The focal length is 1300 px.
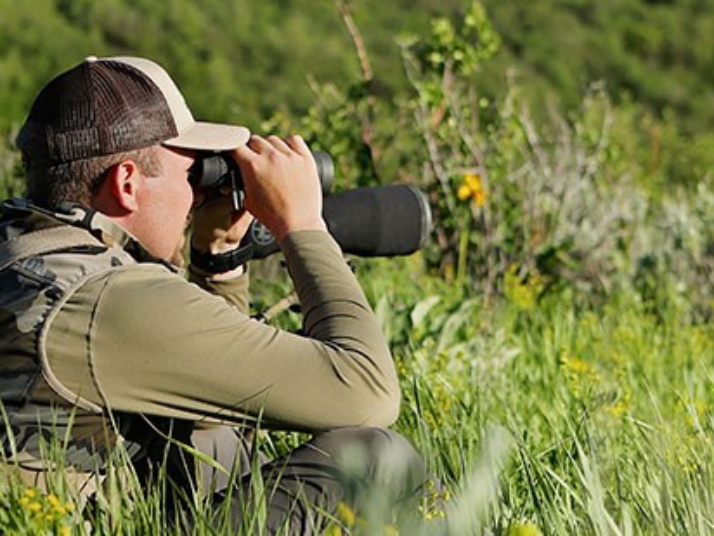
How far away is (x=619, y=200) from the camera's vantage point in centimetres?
621

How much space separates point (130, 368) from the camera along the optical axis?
2066 mm

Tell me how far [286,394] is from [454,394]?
2.99 feet

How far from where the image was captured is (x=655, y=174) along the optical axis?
8.26m

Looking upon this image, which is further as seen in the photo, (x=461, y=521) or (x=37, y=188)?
(x=37, y=188)

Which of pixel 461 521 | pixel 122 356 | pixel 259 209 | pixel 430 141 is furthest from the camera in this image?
pixel 430 141

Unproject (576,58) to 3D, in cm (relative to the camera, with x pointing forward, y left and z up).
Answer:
(2688, -451, 433)

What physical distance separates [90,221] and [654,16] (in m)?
28.8

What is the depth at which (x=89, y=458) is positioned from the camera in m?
2.15

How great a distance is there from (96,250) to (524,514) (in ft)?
2.79

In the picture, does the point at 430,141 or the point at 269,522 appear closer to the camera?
the point at 269,522

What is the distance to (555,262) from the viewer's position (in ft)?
18.2

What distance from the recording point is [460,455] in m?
2.50

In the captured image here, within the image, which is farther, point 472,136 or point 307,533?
point 472,136

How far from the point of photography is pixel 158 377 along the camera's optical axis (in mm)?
2082

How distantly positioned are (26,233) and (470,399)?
117cm

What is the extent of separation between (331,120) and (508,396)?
2451 mm

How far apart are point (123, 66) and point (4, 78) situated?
17624mm

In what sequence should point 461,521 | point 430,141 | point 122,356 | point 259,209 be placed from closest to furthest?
point 461,521 → point 122,356 → point 259,209 → point 430,141

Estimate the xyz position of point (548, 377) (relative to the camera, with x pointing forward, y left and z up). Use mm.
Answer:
(3548, -517, -295)

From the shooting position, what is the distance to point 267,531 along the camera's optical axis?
2.20 meters

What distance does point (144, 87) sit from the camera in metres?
2.34

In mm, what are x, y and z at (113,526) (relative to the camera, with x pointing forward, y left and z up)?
(2049, 386, -409)
